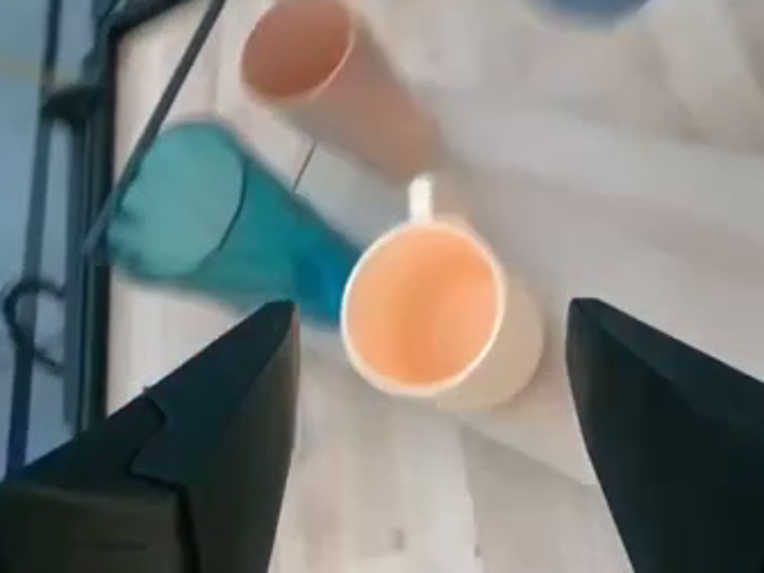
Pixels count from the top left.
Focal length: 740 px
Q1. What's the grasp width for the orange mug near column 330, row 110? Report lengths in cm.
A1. 6.2 cm

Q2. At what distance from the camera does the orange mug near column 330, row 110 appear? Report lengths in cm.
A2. 39.6 cm

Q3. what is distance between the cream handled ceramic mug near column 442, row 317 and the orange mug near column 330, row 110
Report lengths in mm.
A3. 130 mm

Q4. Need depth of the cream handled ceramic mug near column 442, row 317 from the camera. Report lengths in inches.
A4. 16.3 in

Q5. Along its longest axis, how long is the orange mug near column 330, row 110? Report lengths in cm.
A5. 13.8 cm

